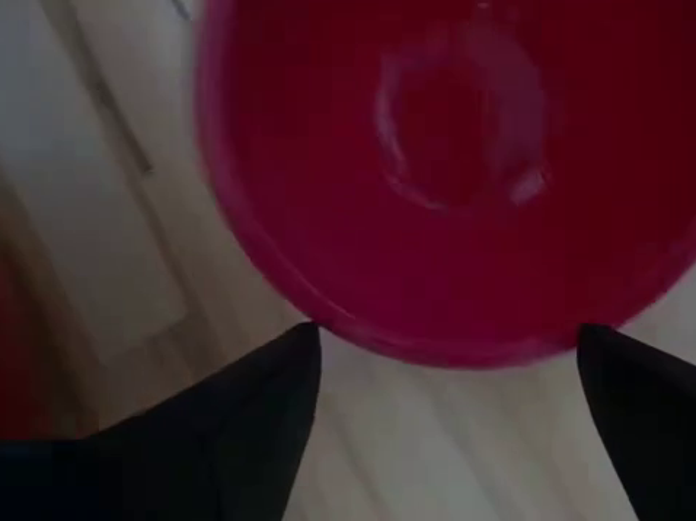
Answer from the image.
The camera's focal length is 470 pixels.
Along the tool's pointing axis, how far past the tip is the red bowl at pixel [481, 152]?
approx. 4.1 centimetres

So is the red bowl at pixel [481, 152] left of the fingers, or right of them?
right

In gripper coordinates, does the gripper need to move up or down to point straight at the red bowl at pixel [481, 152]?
up

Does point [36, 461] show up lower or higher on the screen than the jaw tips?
lower

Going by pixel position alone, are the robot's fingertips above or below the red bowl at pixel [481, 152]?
below

